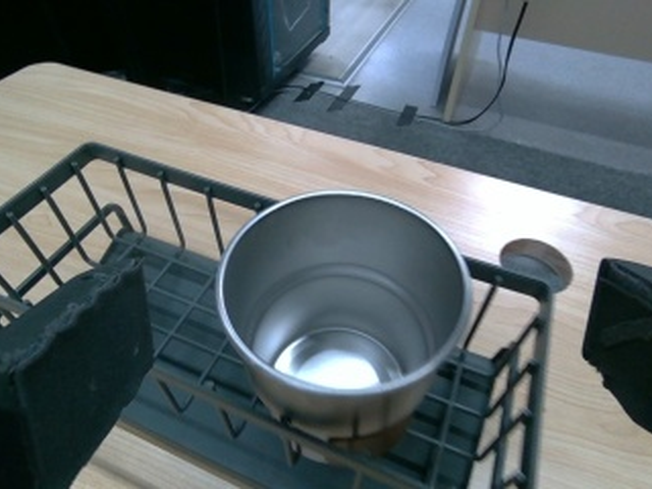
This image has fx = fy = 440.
> Find the distance between point x=465, y=68 and the camera. Give it in centimetres. Tell me briefly.
The z-distance from the camera to point x=465, y=68 is 151 centimetres.
> Point to the steel cup, then give the depth in centimetres. Answer "null" if you can't see it.
x=343, y=306, 20 centimetres
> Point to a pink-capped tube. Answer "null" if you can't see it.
null
> What's the depth of point x=94, y=104 in this frame? Give it in centimetres. Tell me briefly.
The z-distance from the camera to point x=94, y=104 is 44 centimetres.
